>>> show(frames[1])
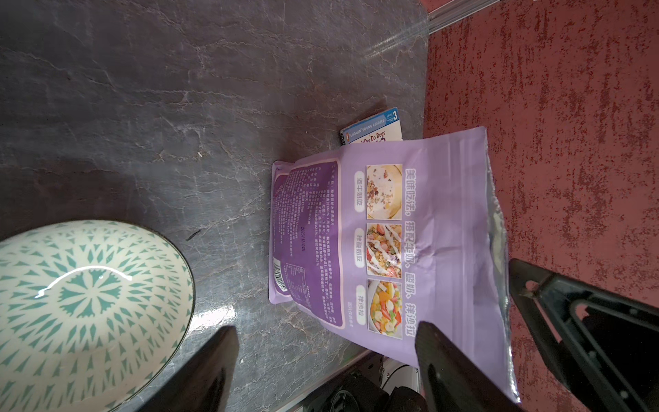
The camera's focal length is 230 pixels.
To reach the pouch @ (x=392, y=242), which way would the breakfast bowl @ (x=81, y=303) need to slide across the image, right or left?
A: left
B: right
B: right
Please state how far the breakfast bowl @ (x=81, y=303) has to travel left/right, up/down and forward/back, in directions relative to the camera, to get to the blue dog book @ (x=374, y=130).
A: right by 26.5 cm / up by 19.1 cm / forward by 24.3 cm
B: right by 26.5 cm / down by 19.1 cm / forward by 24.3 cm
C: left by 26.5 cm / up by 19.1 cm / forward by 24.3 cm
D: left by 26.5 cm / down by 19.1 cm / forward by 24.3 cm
A: right by 26.5 cm / up by 19.1 cm / forward by 24.3 cm
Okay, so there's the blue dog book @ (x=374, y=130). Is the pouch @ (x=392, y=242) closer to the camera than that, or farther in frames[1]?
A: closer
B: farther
A: closer
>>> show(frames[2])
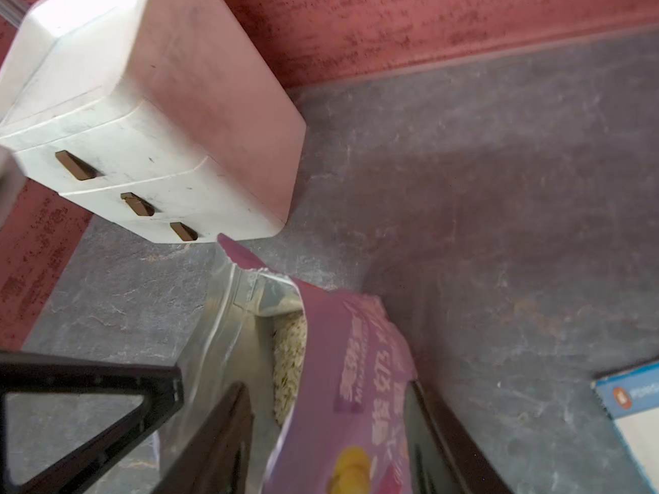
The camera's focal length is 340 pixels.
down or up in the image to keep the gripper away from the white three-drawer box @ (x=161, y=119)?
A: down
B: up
A: down
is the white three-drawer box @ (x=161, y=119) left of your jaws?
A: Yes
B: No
A: Yes
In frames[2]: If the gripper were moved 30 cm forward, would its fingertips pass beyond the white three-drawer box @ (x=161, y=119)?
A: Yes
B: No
A: Yes
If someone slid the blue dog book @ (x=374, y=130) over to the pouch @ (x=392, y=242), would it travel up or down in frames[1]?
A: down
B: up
A: down
